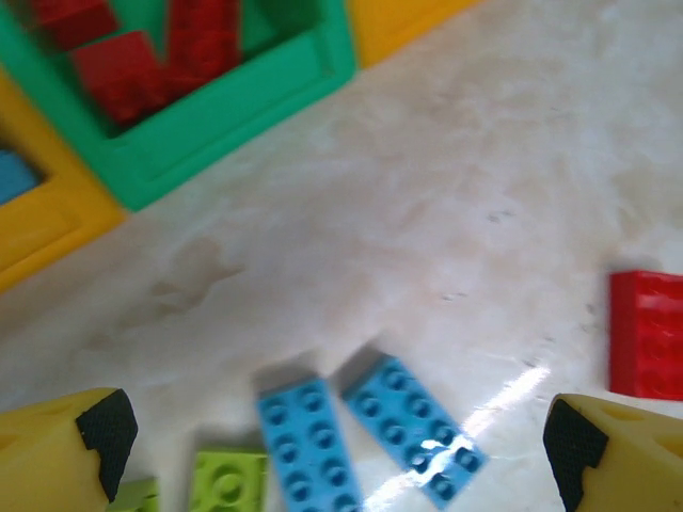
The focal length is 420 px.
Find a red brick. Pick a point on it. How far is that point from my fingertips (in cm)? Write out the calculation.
Where the fingertips would meet: at (338, 412), depth ≈ 9.4 cm
Red brick: at (646, 333), depth ≈ 20.7 cm
Ahead = object depth - fingertip depth = 20.7 - 9.4 = 11.3 cm
Right of the fingertips ≈ 15.5 cm
Down from the fingertips ≈ 0.3 cm
Straight-line distance = √(ahead² + right² + down²) = √(11.3² + 15.5² + 0.3²) = 19.2 cm
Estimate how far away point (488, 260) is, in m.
0.22
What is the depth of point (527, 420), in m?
0.21
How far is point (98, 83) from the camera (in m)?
0.17
